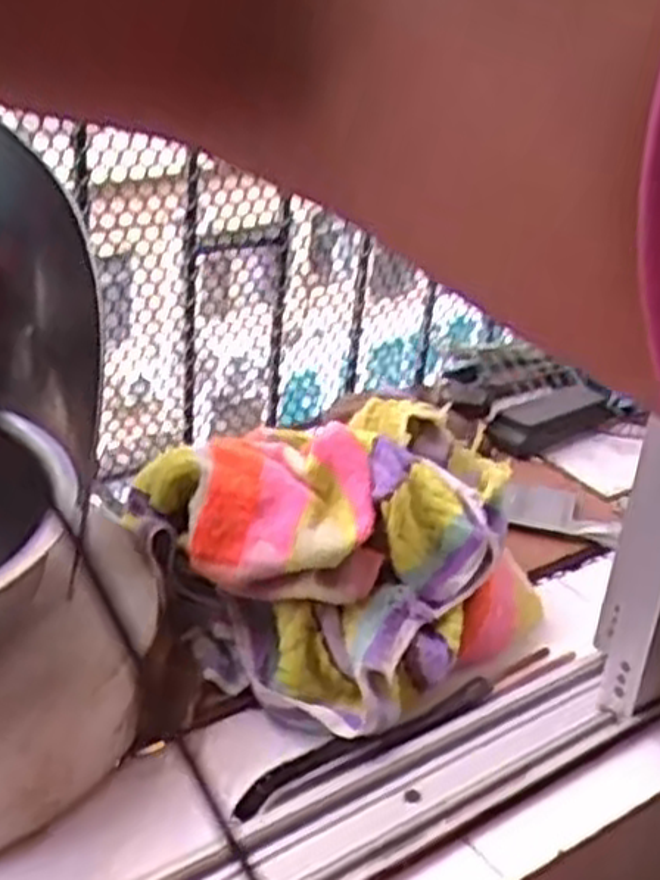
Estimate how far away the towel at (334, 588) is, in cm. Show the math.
Endpoints: (163, 567), (509, 479)
Physical size: about 29.2 cm
Size in the image = sqrt((509 - 163)^2 + (567 - 479)^2) = 357 px
Focal length: about 1060 px
Distance = focal length * physical size / size in the image = 1060 * 29.2 / 357 = 86.7 cm
